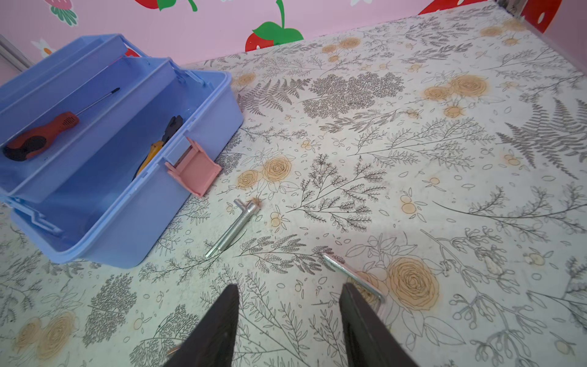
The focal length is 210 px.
To hold on to the pink latch for as long as possible while panning, which way should the camera go, right or left?
left
If the arm reached for the image centre instead of the pink latch, which way would it need to shift to reach the pink latch, right or left?
left
Sweeping your eyes across from the right edge, would the periwinkle-blue plastic tool box at (88, 213) be seen after or before the midpoint?
after
